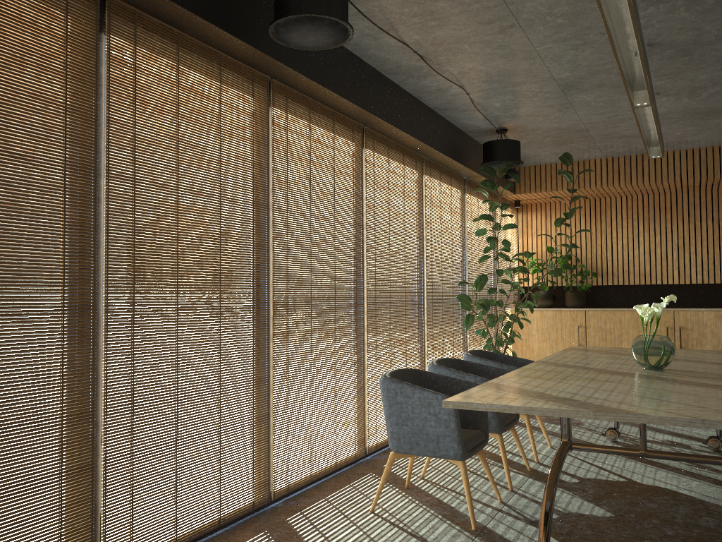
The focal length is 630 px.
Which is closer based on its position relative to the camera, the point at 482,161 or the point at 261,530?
the point at 261,530

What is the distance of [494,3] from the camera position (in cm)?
432

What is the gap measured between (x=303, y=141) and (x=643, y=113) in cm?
266

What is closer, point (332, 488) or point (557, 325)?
point (332, 488)

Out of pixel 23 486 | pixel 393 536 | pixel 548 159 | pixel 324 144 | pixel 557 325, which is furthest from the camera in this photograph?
pixel 557 325

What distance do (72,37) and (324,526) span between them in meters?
3.18

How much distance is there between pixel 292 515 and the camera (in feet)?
13.9

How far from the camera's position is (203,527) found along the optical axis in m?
3.81

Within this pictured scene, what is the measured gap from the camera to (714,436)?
232 inches

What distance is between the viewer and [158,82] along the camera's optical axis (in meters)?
3.60

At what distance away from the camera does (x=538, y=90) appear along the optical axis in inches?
243

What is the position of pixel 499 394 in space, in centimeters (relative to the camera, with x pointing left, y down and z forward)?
(-76, 68, 345)

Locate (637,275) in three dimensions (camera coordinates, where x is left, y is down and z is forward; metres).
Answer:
(-4.41, 0.07, 9.98)

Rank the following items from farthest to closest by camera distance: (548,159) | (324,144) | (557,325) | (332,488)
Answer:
(557,325) → (548,159) → (324,144) → (332,488)

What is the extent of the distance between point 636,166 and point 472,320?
3495 millimetres

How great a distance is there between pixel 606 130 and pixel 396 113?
320 centimetres

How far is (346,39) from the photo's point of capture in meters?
3.86

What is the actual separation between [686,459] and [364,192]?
348 cm

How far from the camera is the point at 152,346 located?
11.5 ft

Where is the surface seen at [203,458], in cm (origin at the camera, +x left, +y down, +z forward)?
(96, 114, 382)

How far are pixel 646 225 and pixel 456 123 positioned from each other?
4.44 metres

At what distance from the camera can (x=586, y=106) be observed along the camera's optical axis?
6.72 meters

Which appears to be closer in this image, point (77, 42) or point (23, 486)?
point (23, 486)
